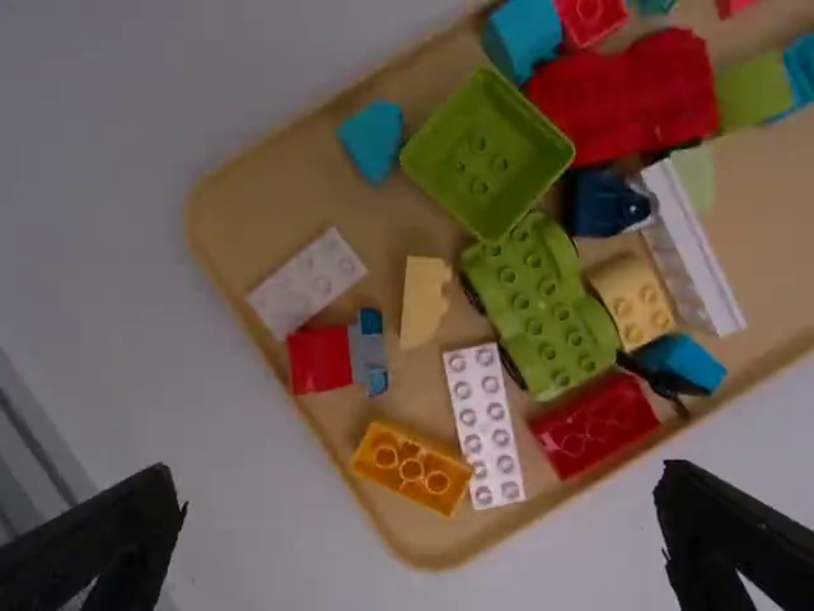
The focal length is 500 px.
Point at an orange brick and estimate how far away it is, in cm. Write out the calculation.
Position in the image: (411, 469)
Opposite edges: (360, 442), (466, 490)
Apparent size = √((466 - 360)² + (490 - 442)²) = 116 px
Actual size ≈ 6.5 cm
Depth = focal length · actual size / apparent size = 500 · 6.5 / 116 = 28.0 cm
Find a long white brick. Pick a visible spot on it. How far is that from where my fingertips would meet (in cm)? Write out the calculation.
Where the fingertips would meet: at (420, 490), depth ≈ 9.5 cm
Long white brick: at (483, 427), depth ≈ 28.6 cm
Ahead = object depth - fingertip depth = 28.6 - 9.5 = 19.1 cm
Right of the fingertips ≈ 3.7 cm
Down from the fingertips ≈ 3.3 cm
Straight-line distance = √(ahead² + right² + down²) = √(19.1² + 3.7² + 3.3²) = 19.7 cm
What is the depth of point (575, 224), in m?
0.263
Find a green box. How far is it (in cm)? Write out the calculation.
Position in the image: (486, 155)
Opposite edges: (437, 108), (536, 204)
Apparent size = √((536 - 437)² + (204 - 108)²) = 138 px
Actual size ≈ 6.5 cm
Depth = focal length · actual size / apparent size = 500 · 6.5 / 138 = 23.6 cm
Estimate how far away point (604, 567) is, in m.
0.309
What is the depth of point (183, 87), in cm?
27.7
